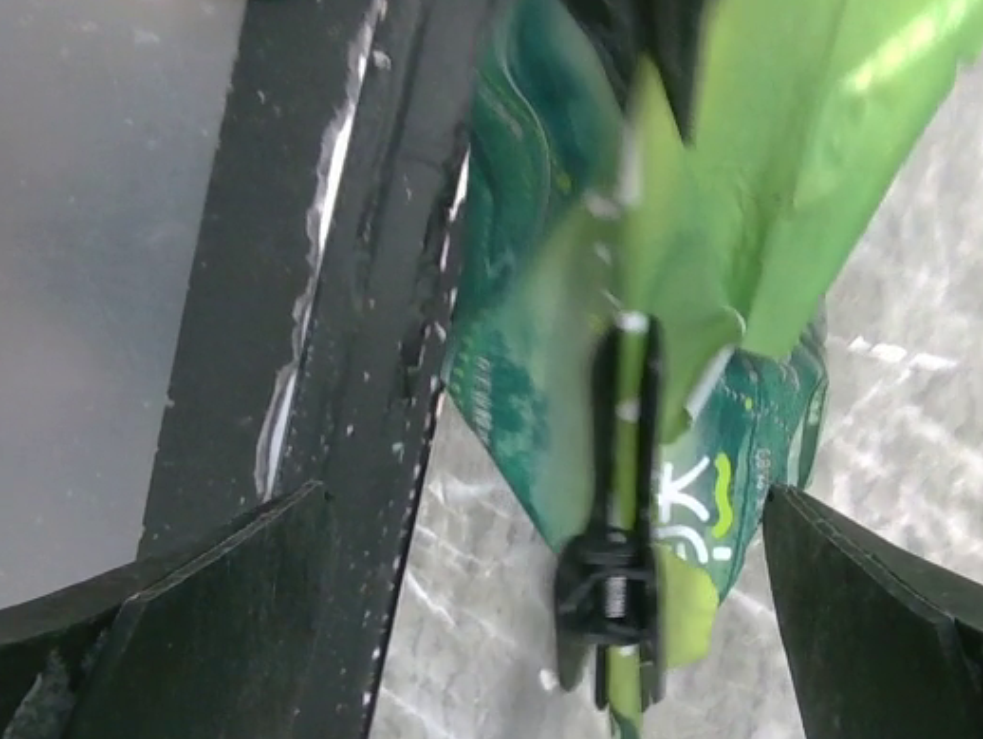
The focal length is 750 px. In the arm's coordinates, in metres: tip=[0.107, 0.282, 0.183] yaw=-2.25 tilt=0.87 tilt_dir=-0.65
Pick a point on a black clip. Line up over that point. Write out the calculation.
Black clip: pixel (608, 578)
Spot straight below the gripper: (578, 453)
Offset right in the picture ≈ 0.012 m
Offset up in the picture ≈ -0.016 m
Picture right, in the arm's axes = (cos(yaw), sin(yaw)) = (cos(-2.25), sin(-2.25)) = (-0.628, -0.778)
Picture up, in the arm's axes = (-sin(yaw), cos(yaw)) = (0.778, -0.628)
Move = offset right · picture right + offset up · picture up = 0.012 · (-0.628, -0.778) + (-0.016) · (0.778, -0.628) = (-0.020, 0.001) m
Goal = tip + move = (0.107, 0.282) + (-0.020, 0.001) = (0.087, 0.283) m
Length of the move = √((-0.020)² + 0.001²) = 0.02002 m
Already lined up (within 0.02 m)? 0.02002 ≥ 0.02, so no
